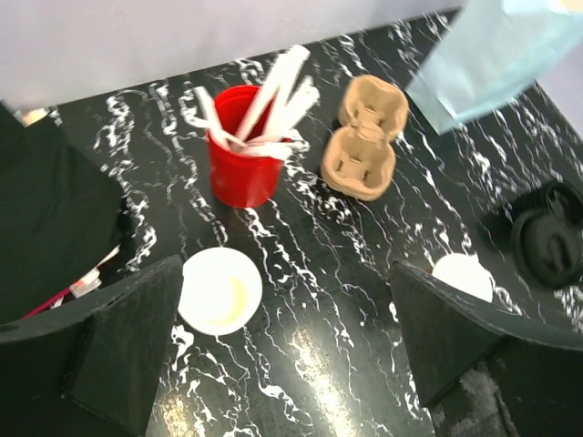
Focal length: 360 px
how much deeper in the frame is the surface at 376,139 than the surface at 93,269
No need to be exact. 11 centimetres.
Checking: how far is the surface at 86,219 from my camera right now? No need to be exact. About 44 centimetres.
depth of the surface at 240,227
No need to be exact. Close to 54 centimetres.
How much extra distance from the camera does the surface at 186,137 have compared with the cup at 463,273? No need to be exact. 10 centimetres farther.
what is distance of the surface at 313,259 to the camera
No need to be exact. The surface at 313,259 sits about 54 centimetres away.
Calculate the distance from the cup at 463,273 to the surface at 86,219. No need to be exact. ~49 centimetres
